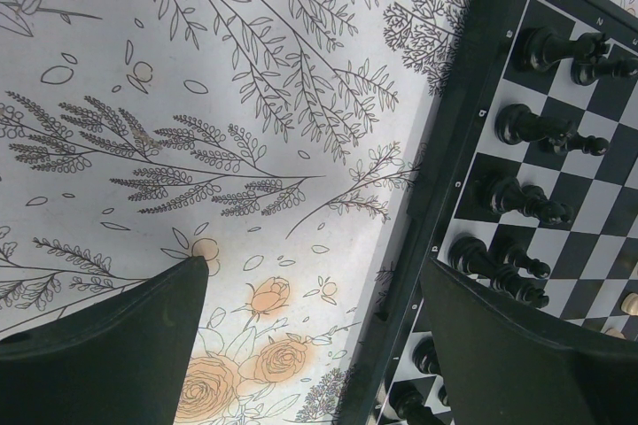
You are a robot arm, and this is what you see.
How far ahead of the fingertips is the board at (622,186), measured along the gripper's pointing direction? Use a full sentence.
Ignoring sideways offset, the board at (622,186) is ahead of the fingertips along the tool axis by 8.0 cm.

